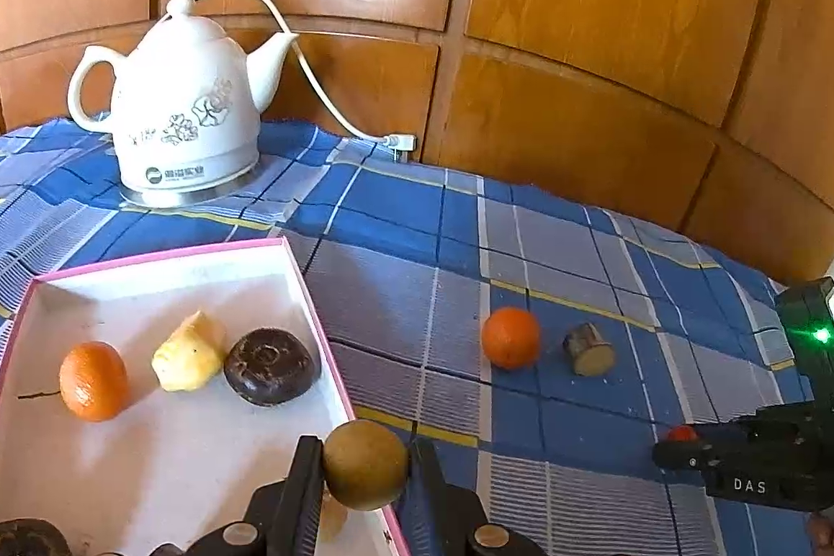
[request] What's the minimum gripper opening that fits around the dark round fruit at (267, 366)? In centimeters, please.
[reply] 4.3 centimeters.
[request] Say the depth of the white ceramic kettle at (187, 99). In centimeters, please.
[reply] 32.0 centimeters.
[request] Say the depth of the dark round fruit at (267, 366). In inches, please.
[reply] 8.7 inches.
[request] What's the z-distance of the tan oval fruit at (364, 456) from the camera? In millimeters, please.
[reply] 109 millimeters.
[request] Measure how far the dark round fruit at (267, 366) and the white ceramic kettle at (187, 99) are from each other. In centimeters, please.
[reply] 25.9 centimeters.
